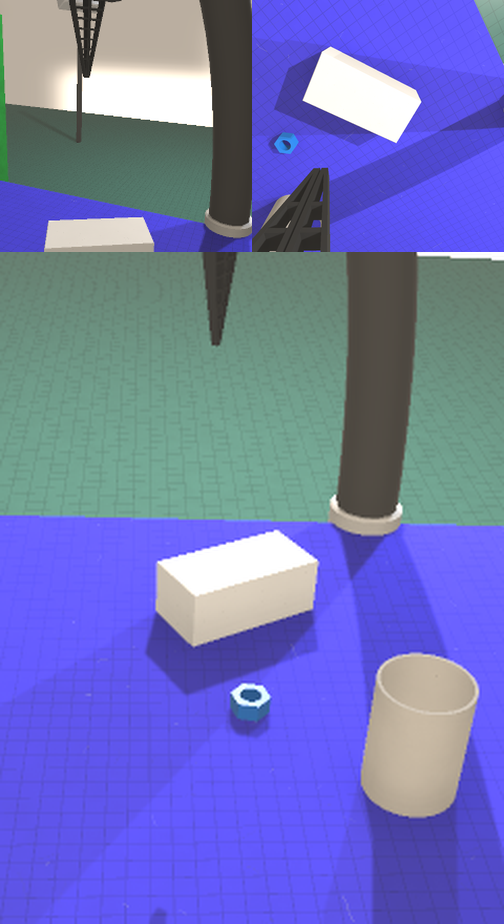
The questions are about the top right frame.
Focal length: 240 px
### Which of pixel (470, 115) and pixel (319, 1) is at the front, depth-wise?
Pixel (319, 1) is closer to the camera.

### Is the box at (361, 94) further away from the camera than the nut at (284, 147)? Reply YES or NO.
NO.

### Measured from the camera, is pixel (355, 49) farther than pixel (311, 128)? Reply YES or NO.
NO.

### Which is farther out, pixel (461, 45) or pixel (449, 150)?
Pixel (449, 150) sits farther back.

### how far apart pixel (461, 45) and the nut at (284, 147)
The distance is about 34.1 centimetres.

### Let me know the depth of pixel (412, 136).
Estimated at 42.8 centimetres.

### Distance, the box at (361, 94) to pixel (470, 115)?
Roughly 19.9 centimetres in a straight line.

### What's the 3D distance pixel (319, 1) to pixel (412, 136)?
Around 25.8 centimetres.

